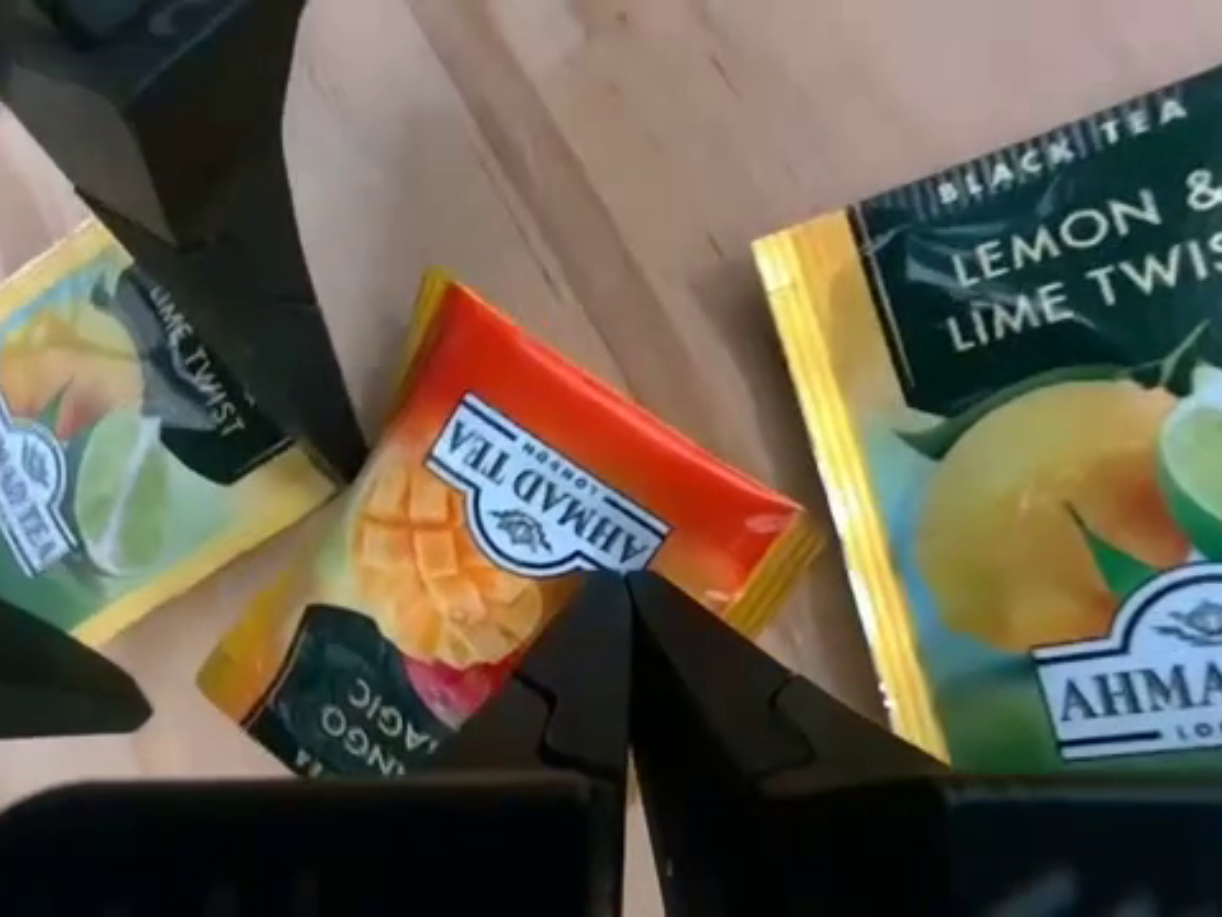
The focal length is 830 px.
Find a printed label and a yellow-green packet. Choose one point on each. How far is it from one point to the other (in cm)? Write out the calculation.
Printed label: pixel (556, 523), depth ≈ 11.0 cm
Yellow-green packet: pixel (1065, 319), depth ≈ 8.8 cm
Difference across the image ≈ 6.0 cm
Depth difference = 11.0 - 8.8 = 2.2 cm
Distance = sqrt(difference across the image^2 + depth difference^2) = sqrt(6.0^2 + 2.2^2) = 6.4 cm
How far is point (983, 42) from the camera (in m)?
0.09
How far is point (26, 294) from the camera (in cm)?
16.1
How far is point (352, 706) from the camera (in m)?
0.13
